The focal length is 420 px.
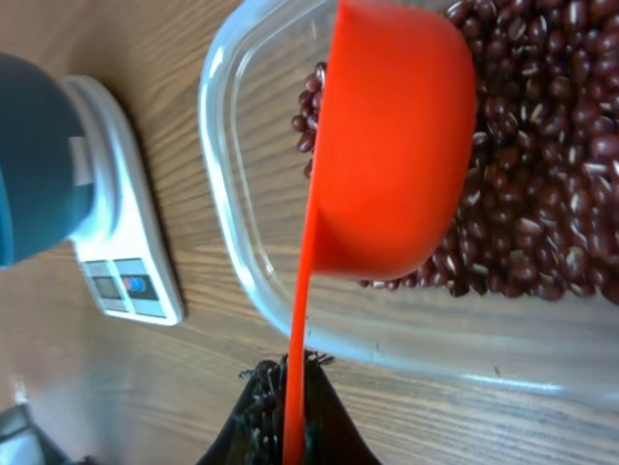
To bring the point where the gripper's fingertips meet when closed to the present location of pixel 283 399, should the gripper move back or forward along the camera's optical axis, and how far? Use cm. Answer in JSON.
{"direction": "back", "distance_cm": 2.2}

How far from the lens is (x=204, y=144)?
15.2 cm

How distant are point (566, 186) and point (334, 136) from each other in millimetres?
71

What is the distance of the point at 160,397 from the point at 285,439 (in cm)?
41.8

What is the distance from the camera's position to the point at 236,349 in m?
0.311

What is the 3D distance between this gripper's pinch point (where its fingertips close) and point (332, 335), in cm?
4.5

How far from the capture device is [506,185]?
0.129m

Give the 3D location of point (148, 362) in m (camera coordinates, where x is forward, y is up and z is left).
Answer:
(0.425, -0.133, 0.165)

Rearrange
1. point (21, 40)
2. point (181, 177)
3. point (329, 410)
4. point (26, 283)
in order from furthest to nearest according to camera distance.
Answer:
point (26, 283) → point (21, 40) → point (181, 177) → point (329, 410)

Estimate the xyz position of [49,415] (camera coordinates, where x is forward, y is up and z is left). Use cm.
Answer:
(82.9, -37.0, 52.6)

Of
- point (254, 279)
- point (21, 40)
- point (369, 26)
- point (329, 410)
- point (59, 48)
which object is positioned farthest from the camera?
point (21, 40)

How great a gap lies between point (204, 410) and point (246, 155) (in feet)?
0.791

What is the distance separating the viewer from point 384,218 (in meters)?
0.097

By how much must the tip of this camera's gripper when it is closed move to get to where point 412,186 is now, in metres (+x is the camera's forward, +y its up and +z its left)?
(0.001, 0.045, -0.026)

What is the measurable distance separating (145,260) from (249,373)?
121 mm

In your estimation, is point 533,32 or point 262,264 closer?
point 533,32

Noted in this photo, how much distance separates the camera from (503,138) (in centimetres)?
13.3

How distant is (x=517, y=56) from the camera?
0.414 feet

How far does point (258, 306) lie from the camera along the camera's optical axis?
0.155 metres

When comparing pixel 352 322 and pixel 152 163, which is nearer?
pixel 352 322

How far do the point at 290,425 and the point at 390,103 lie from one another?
0.069 meters

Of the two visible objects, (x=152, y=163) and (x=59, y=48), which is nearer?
(x=152, y=163)

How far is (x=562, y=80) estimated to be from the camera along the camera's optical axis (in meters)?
0.119

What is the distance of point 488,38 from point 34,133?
268 millimetres

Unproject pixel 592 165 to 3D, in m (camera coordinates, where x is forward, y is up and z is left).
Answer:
(0.112, 0.018, -0.075)

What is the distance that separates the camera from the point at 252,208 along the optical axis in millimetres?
260

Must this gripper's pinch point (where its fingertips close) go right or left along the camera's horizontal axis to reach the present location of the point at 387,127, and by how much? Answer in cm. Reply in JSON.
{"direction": "right", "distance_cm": 2.0}
